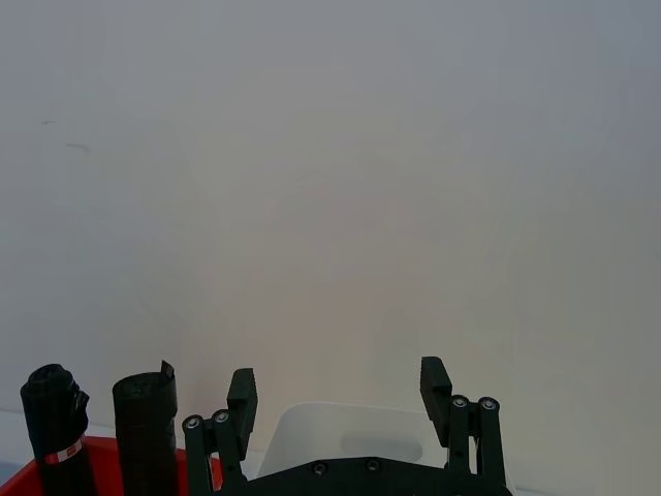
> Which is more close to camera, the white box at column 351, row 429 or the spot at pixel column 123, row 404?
The spot at pixel column 123, row 404
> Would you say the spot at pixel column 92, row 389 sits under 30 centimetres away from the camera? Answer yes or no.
No
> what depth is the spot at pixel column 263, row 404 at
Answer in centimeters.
47.1 centimetres
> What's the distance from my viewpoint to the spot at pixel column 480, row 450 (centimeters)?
12.8 centimetres
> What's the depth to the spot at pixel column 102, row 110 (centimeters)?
41.7 centimetres
